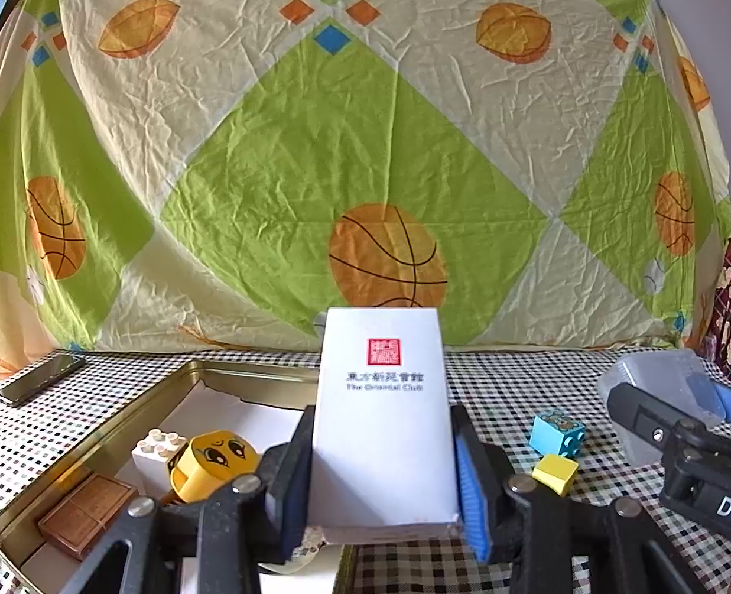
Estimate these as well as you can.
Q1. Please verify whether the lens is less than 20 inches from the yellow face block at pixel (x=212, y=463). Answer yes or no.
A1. yes

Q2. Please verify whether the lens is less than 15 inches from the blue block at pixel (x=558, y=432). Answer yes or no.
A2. yes

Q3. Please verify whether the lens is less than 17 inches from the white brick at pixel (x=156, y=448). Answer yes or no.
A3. yes

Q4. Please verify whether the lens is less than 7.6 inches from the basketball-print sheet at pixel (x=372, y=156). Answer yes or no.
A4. no

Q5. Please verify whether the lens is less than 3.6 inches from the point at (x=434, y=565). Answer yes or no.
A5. no

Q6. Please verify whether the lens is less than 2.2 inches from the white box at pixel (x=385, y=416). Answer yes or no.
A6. no

